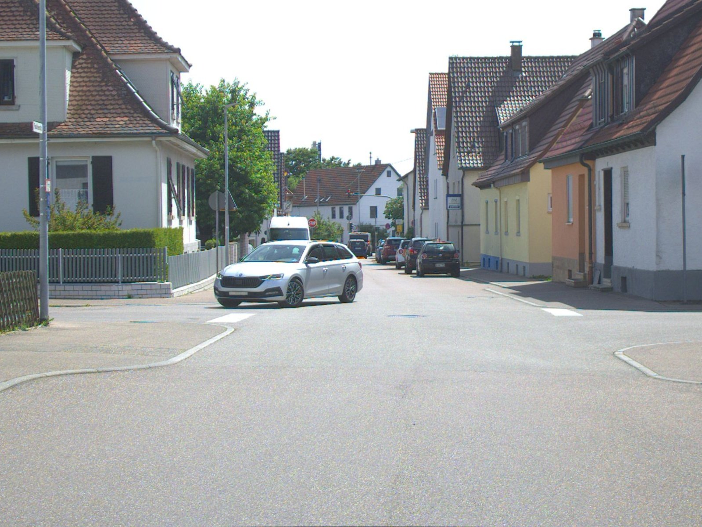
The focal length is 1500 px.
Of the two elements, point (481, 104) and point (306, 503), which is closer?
point (306, 503)

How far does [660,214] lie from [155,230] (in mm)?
12374

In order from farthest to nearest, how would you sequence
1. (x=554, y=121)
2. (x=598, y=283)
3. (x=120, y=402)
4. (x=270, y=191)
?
(x=270, y=191) > (x=554, y=121) > (x=598, y=283) > (x=120, y=402)

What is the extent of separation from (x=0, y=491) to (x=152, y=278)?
93.3 feet

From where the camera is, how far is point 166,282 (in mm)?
37157

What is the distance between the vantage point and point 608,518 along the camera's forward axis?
8.34 meters

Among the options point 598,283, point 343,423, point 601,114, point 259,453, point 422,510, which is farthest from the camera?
point 601,114

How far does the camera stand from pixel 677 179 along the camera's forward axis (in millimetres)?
33449

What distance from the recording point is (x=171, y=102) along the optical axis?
152ft

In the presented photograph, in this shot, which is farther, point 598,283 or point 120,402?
point 598,283

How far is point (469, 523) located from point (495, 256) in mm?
61063

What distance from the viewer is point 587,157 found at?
139ft

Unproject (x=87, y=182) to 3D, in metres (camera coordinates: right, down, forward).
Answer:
(-8.11, -2.49, 46.26)

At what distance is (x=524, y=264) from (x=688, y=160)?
2542 centimetres

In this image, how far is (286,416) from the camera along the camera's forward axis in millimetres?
12867

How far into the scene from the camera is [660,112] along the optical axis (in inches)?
1413

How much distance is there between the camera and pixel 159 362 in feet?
57.1

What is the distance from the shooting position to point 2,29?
4257 centimetres

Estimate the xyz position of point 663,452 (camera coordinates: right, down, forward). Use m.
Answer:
(2.28, 1.37, 10.96)

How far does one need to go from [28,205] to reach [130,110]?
154 inches

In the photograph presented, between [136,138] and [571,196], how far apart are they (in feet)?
45.1

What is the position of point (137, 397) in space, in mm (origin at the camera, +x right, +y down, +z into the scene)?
(-2022, 1259, 14234)

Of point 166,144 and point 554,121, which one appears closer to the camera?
point 166,144
